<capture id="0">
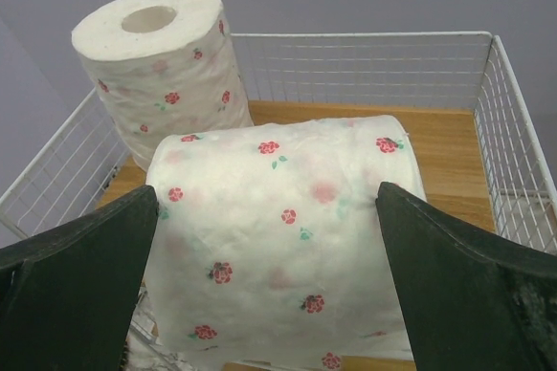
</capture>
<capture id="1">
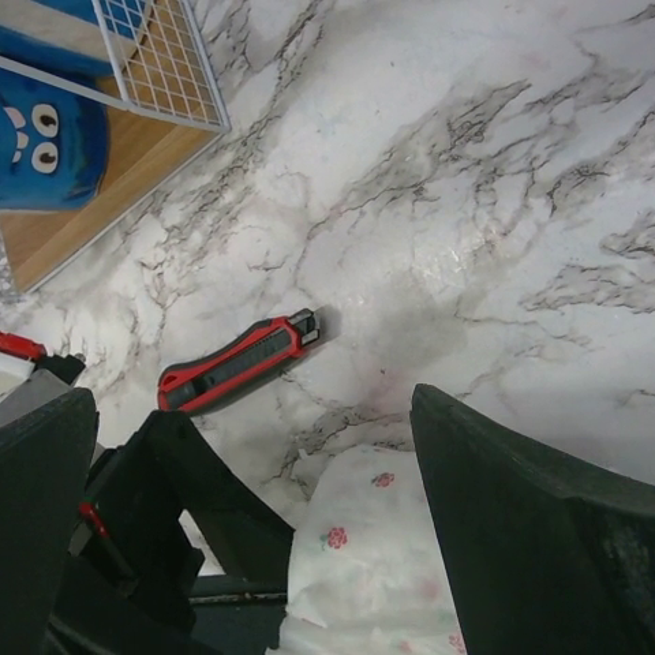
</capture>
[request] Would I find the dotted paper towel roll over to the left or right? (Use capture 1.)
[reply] left
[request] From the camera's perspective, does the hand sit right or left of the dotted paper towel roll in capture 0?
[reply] right
